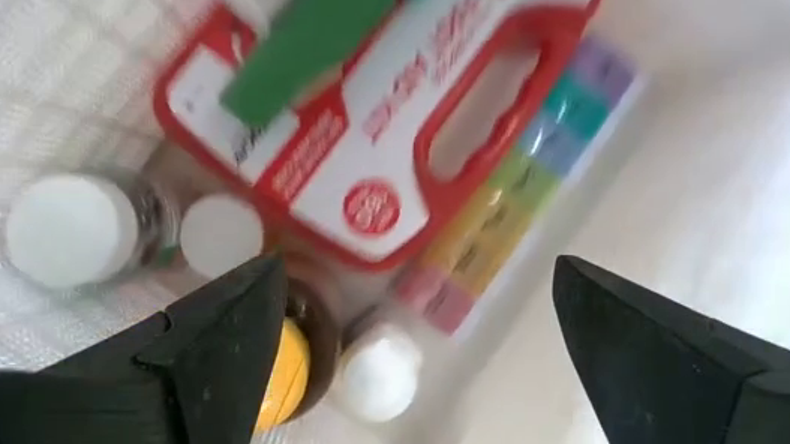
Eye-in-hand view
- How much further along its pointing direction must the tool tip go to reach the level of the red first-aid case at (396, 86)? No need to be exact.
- Still 0.17 meters.
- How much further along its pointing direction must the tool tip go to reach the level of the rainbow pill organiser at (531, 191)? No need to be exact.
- Still 0.21 meters.
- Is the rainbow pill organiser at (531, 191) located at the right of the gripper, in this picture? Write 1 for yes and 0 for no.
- 1
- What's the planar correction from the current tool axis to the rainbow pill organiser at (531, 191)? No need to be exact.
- The gripper should go 0.09 meters to the right and 0.05 meters down.
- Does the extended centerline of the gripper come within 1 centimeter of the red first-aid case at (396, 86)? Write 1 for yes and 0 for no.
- 0
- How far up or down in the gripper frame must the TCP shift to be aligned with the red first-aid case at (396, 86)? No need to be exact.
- The TCP, moving up or down in the gripper's own frame to center on the red first-aid case at (396, 86), needs to go 0.02 meters up.
